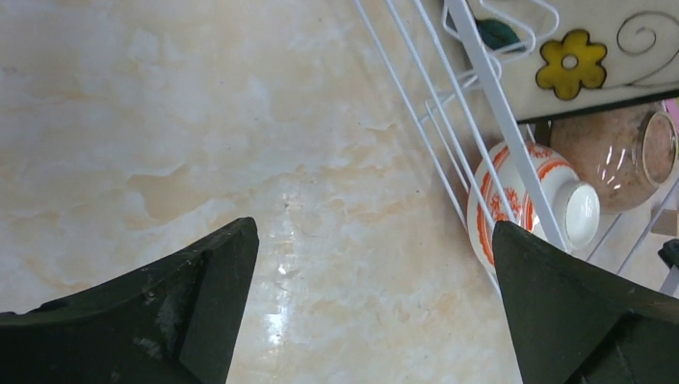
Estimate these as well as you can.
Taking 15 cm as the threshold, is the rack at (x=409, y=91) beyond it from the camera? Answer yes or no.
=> yes
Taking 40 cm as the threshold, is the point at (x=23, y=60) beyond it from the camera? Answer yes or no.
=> no
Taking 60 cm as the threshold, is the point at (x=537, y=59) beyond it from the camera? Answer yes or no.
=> no
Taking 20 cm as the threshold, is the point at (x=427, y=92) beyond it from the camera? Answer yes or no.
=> yes
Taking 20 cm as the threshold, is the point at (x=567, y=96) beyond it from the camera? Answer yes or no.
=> yes
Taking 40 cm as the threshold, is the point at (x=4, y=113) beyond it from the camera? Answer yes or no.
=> no
